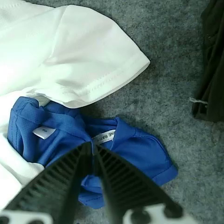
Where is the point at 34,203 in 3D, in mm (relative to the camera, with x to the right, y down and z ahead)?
(-30, 35, 81)

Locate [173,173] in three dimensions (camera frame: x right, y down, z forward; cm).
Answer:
(6.1, 6.1, 21.6)

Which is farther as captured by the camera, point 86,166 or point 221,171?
point 221,171

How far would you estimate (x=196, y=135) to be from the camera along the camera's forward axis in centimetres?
21.9

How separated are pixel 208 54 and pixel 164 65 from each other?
0.04 metres

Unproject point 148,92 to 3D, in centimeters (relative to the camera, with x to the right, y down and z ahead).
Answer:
(3.8, -2.0, 21.8)

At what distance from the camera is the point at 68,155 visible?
0.12 m

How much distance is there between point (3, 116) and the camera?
190 millimetres

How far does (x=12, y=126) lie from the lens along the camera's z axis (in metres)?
0.18

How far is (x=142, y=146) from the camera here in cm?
21.8

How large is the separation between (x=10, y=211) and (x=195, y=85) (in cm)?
19.2

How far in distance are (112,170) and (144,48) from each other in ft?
0.47

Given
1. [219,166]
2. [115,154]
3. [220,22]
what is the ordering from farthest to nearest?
[219,166], [220,22], [115,154]

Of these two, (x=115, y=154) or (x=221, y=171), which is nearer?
(x=115, y=154)

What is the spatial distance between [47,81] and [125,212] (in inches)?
6.09

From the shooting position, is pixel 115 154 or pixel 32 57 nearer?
pixel 115 154

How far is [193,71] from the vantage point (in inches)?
8.30

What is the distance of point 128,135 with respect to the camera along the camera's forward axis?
20.8 cm

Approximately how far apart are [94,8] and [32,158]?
0.16m

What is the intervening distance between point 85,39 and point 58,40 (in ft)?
0.08

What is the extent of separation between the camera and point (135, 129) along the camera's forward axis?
0.691 feet

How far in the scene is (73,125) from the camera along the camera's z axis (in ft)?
0.62

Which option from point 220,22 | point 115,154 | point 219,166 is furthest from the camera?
point 219,166
